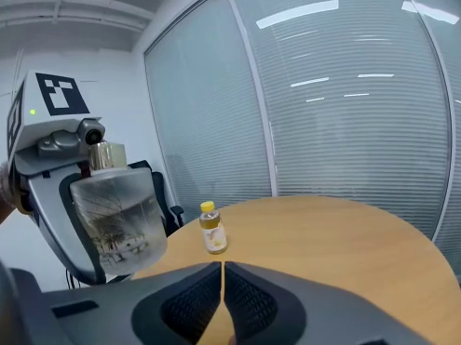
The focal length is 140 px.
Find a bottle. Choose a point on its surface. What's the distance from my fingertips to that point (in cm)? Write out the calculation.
Where the fingertips would meet: pixel (212, 257), depth ≈ 10.7 cm
Bottle: pixel (214, 235), depth ≈ 42.5 cm
Ahead = object depth - fingertip depth = 42.5 - 10.7 = 31.8 cm
Right of the fingertips ≈ -1.4 cm
Down from the fingertips ≈ 8.5 cm
Straight-line distance = sqrt(ahead^2 + right^2 + down^2) = sqrt(31.8^2 + (-1.4)^2 + 8.5^2) = 32.9 cm
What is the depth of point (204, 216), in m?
0.426
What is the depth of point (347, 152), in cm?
55.9
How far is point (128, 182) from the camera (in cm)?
9.2
